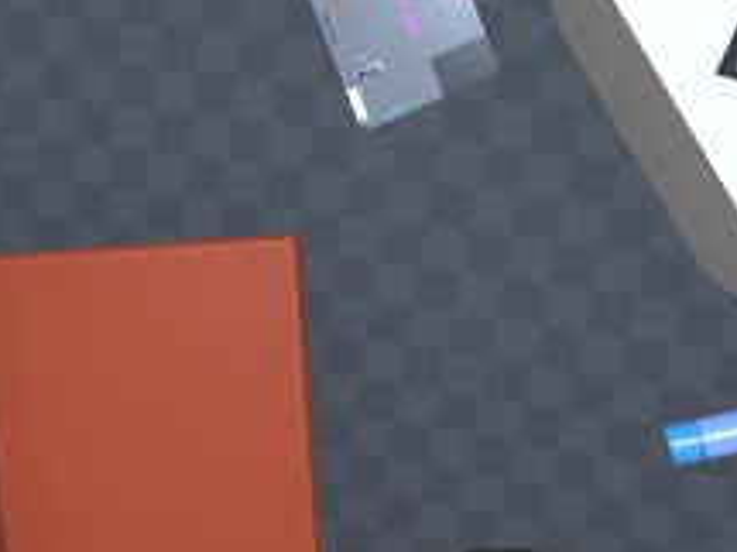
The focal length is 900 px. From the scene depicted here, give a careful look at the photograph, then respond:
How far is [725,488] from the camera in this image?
38.0cm

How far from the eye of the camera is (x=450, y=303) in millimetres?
373

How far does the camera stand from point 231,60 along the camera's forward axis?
361mm

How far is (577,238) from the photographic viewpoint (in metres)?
0.367

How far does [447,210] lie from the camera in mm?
367

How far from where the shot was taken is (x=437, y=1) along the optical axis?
0.354 meters

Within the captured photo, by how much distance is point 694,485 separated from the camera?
0.380m
